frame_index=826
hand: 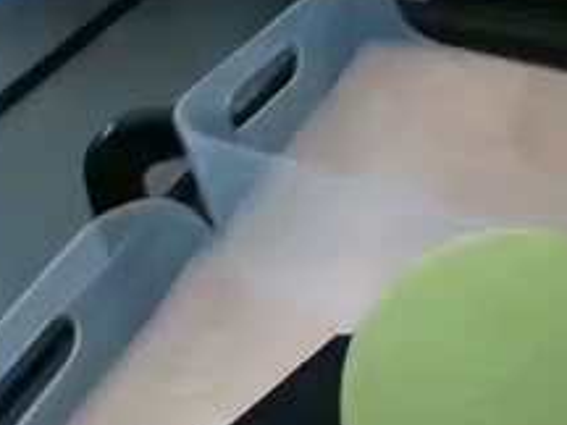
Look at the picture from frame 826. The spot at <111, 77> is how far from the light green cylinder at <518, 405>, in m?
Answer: 2.17
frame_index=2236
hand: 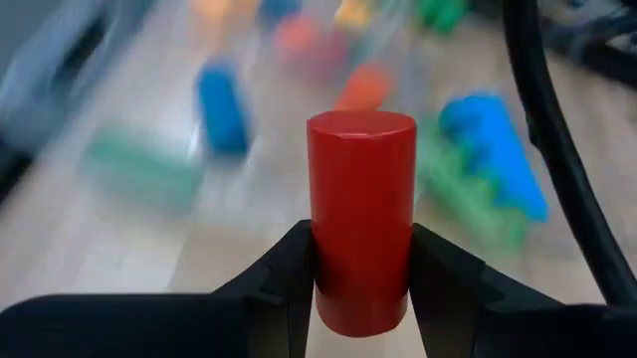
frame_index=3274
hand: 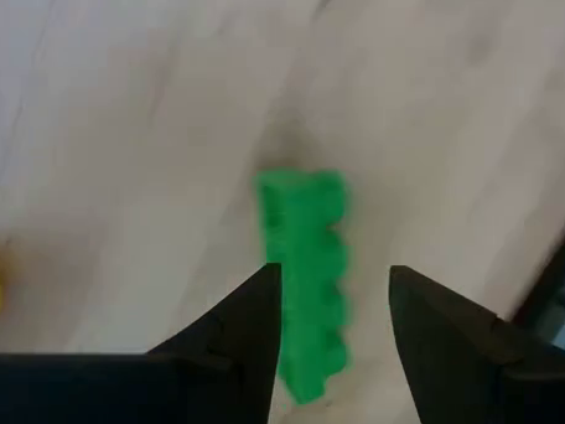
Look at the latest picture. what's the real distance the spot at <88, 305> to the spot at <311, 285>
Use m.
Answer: 0.11
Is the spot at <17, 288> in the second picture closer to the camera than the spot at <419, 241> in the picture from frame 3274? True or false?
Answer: true
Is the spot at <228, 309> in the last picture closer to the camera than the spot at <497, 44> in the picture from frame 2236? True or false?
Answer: true
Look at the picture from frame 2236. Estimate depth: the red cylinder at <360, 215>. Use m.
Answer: 0.08
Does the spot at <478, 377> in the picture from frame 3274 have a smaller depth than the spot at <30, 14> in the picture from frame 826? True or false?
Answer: true
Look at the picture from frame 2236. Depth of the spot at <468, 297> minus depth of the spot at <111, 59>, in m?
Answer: -0.18
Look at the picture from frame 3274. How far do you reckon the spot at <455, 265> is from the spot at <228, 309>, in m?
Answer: 0.23
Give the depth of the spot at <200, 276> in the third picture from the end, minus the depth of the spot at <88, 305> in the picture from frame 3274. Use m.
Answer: 0.17
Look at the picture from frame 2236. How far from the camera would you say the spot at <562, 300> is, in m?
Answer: 0.28
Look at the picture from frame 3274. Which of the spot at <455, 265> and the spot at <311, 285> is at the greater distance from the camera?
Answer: spot at <455, 265>
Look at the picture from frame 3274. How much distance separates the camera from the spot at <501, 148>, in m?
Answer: 0.25
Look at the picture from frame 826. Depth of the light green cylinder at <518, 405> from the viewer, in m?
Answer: 0.07
